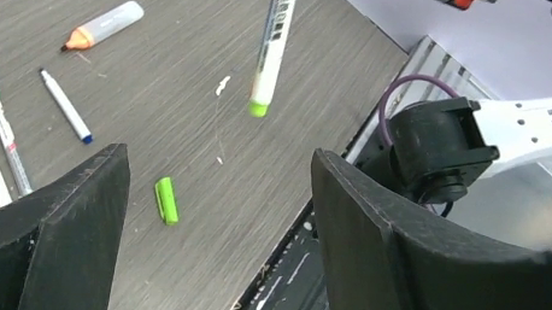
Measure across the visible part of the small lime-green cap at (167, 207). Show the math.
Real size ≈ 4.3 cm
Endpoints: (162, 177), (170, 225)
Apparent size = √((170 − 162)² + (225 − 177)²) = 49 px
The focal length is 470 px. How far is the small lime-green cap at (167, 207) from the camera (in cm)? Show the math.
Distance from the camera = focal length × real size ÷ apparent size = 470 × 4.3 ÷ 49 = 41.2 cm
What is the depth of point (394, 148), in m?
0.448
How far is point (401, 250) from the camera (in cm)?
7.6
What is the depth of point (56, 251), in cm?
8.6
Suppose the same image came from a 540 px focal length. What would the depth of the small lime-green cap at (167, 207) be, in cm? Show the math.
Distance from the camera = focal length × real size ÷ apparent size = 540 × 4.3 ÷ 49 = 47.4 cm
